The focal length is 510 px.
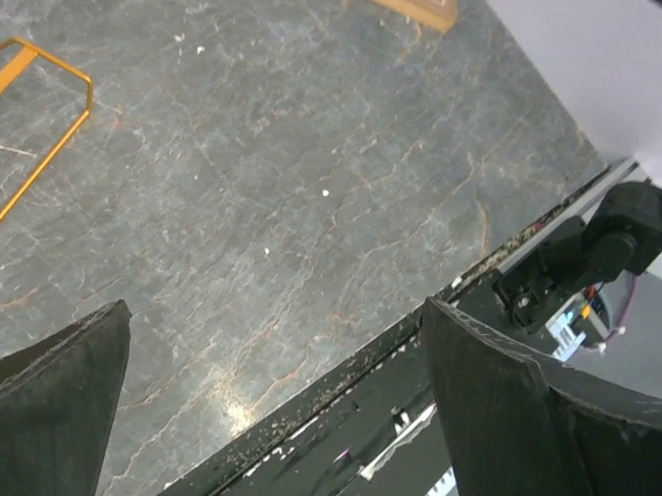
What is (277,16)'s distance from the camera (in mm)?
592

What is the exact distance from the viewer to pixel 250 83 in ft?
1.769

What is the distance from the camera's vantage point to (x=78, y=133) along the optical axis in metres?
0.431

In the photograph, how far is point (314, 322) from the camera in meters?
0.472

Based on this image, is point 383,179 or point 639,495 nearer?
point 639,495

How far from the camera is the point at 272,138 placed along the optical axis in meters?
0.525

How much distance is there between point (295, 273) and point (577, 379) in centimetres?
39.7

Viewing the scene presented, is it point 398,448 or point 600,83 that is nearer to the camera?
point 398,448

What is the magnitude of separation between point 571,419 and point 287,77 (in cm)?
54.0

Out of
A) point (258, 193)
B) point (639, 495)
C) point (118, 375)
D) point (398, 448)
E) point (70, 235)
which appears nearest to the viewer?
point (639, 495)

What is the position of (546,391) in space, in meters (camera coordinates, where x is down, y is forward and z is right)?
(0.024, 0.086, 0.035)

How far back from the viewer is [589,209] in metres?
0.724

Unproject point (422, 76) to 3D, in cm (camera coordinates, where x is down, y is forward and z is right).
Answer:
(-22.3, 66.9, 11.6)

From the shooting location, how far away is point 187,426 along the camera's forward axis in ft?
1.275

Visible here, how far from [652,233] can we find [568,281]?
112mm

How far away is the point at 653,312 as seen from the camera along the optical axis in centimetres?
69.5

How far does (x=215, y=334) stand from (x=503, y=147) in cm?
46.7

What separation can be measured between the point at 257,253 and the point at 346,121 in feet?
0.669

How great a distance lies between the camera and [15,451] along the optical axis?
0.261 ft

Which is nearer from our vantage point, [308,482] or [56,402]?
[56,402]

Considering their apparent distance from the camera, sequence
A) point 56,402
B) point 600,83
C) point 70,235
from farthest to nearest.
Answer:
point 600,83
point 70,235
point 56,402

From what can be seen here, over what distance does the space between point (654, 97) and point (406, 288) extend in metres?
0.512

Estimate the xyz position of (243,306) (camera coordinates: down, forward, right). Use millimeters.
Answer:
(52, 446, -79)
